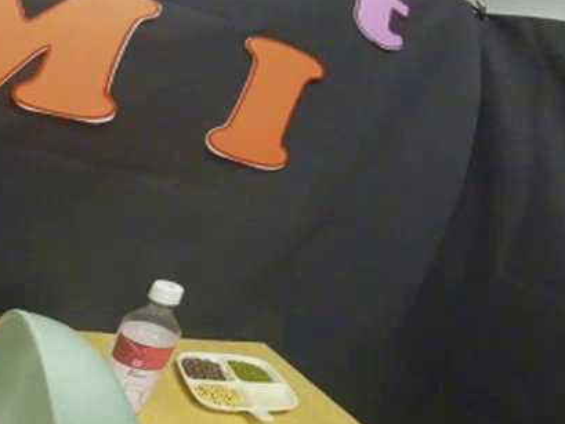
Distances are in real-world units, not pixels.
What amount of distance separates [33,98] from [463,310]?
0.930 m

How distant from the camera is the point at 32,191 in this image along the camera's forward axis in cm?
55.0

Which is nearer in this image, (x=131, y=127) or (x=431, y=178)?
(x=131, y=127)

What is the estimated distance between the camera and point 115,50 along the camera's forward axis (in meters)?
0.576

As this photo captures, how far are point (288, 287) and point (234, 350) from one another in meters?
0.170

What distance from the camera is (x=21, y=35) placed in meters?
0.498

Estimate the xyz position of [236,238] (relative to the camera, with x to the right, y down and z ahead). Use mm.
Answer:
(-76, 50, 751)

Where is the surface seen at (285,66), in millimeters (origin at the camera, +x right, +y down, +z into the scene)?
(24, -277, 735)

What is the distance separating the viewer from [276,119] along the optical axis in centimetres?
74.4

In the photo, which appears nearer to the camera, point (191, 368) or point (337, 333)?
point (191, 368)

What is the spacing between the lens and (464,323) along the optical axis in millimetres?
923

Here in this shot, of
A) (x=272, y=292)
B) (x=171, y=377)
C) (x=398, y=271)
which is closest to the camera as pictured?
(x=171, y=377)

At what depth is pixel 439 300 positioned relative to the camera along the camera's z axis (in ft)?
3.286

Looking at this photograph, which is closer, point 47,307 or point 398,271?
point 47,307

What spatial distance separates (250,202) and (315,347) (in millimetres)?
395

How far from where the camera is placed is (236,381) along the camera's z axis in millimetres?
580

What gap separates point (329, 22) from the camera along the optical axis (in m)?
0.770

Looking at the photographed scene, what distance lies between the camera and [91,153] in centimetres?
58.8

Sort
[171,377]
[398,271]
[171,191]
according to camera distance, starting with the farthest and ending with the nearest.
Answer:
[398,271]
[171,191]
[171,377]

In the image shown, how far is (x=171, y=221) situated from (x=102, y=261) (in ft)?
0.418

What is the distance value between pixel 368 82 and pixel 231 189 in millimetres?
379

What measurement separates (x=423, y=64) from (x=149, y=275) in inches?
30.35

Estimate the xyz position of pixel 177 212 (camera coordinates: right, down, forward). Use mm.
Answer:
(-159, 0, 680)
